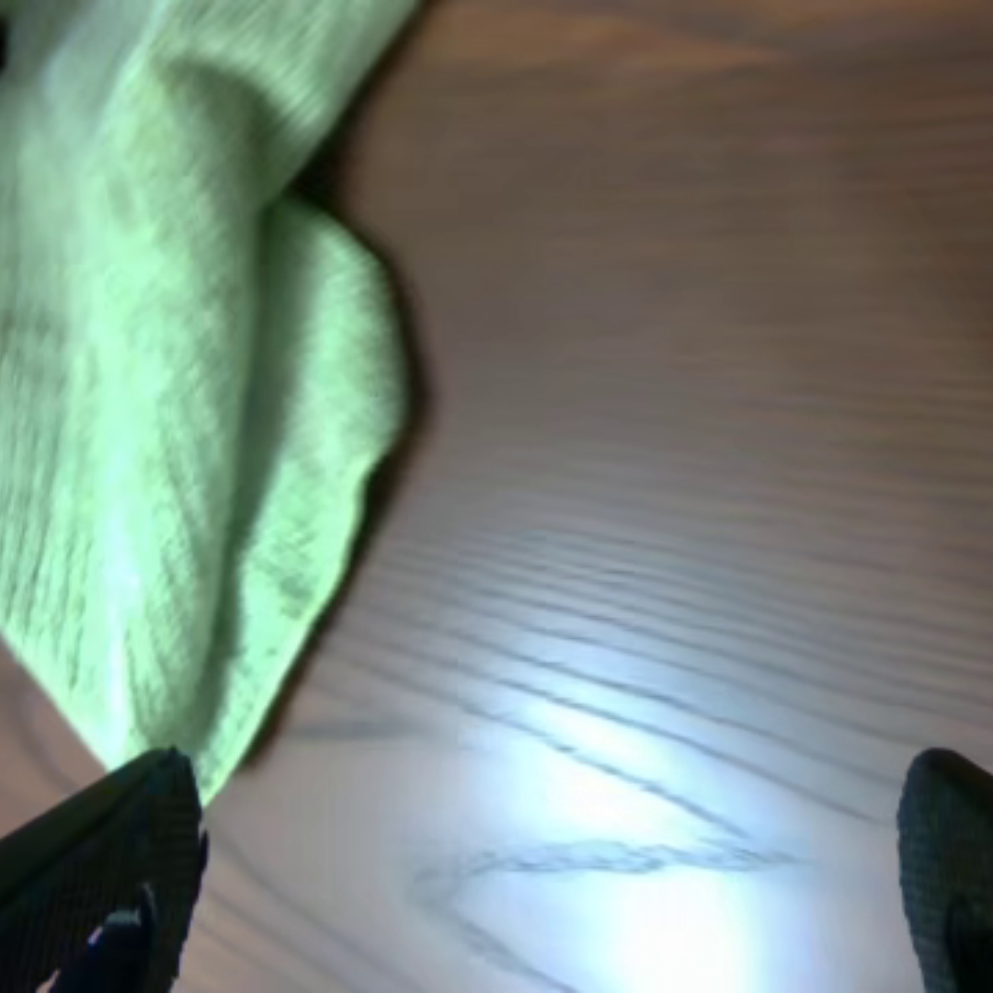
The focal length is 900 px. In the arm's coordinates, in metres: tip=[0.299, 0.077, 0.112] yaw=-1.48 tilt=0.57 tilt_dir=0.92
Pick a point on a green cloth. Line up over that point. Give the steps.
Green cloth: pixel (180, 384)
Going straight down, the gripper lands at: (771, 620)
Error right in the picture ≈ -0.157 m
Error up in the picture ≈ 0.055 m
Picture right, in the arm's axes = (cos(yaw), sin(yaw)) = (cos(-1.48), sin(-1.48)) = (0.091, -0.996)
Picture up, in the arm's axes = (-sin(yaw), cos(yaw)) = (0.996, 0.091)
Move = error right * picture right + error up * picture up = -0.157 * (0.091, -0.996) + 0.055 * (0.996, 0.091) = (0.040, 0.161) m
Goal = tip + move = (0.299, 0.077) + (0.040, 0.161) = (0.339, 0.238) m
Distance to move = sqrt(0.040^2 + 0.161^2) = 0.166 m
Lined up before the move (within 0.02 m)? 0.166 >= 0.02, so no
